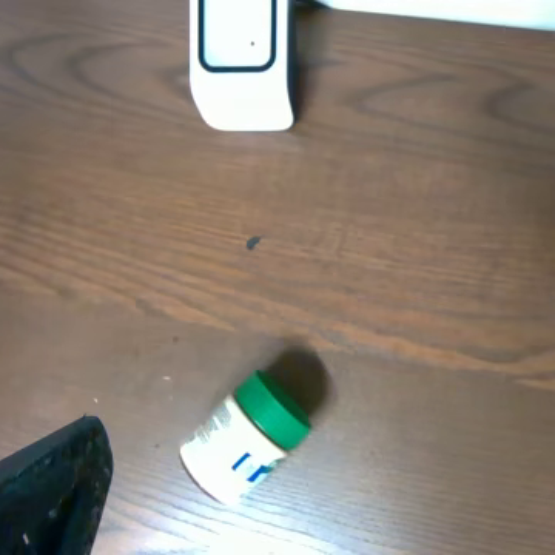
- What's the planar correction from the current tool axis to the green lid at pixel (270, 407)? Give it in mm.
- 63 millimeters to the left, then 175 millimeters down.
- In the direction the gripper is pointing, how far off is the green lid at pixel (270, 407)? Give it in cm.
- 22.8 centimeters.
